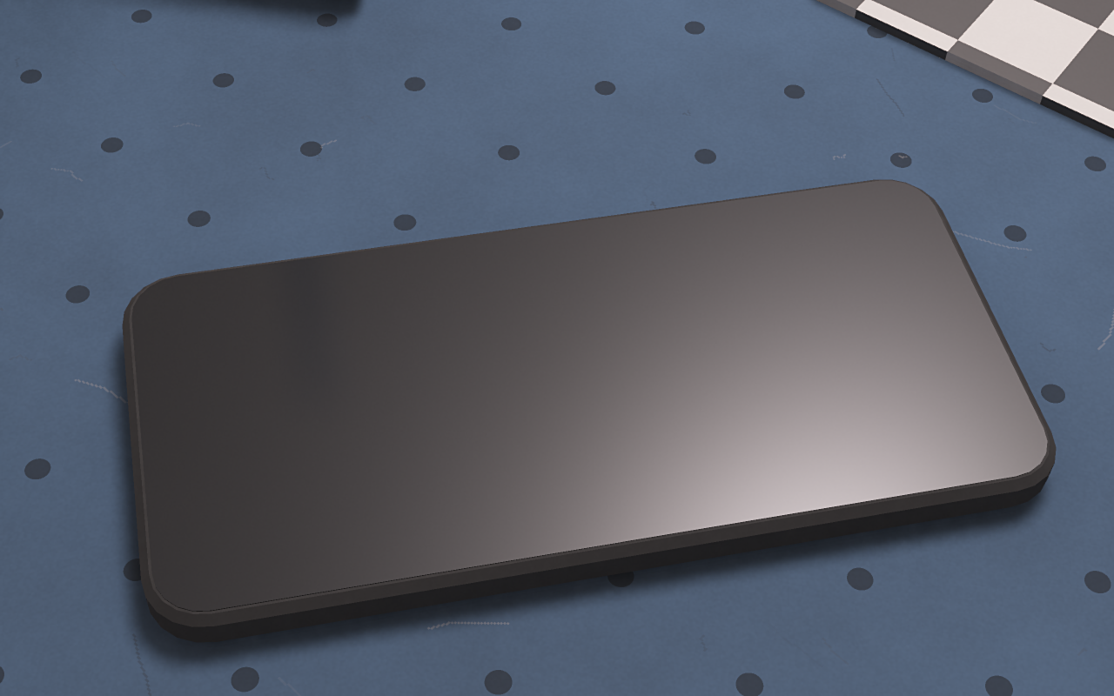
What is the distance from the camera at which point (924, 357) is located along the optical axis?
1.043 ft

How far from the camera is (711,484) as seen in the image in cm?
29.8

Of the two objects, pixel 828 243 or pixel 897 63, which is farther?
pixel 897 63

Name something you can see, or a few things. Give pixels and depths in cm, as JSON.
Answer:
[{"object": "phone", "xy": [563, 405], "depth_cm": 30.8}]

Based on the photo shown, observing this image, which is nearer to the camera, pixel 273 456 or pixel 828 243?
pixel 273 456

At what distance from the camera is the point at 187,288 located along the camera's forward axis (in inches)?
12.72

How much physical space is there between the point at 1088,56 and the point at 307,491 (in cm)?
20.3

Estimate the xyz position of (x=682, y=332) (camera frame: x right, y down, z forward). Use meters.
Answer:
(0.023, -0.003, 0.320)

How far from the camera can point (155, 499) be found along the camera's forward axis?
0.293 metres

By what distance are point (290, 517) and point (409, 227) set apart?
78 mm

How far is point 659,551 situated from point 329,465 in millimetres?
59

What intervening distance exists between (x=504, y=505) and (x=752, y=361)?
55 mm

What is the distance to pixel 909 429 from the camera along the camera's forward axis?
307mm

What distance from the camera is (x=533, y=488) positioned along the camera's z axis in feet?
0.973

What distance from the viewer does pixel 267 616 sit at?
281 mm

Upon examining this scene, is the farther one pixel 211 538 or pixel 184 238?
pixel 184 238

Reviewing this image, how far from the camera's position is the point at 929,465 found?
0.992 feet

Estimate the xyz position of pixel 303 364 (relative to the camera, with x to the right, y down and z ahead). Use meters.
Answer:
(-0.046, 0.003, 0.312)
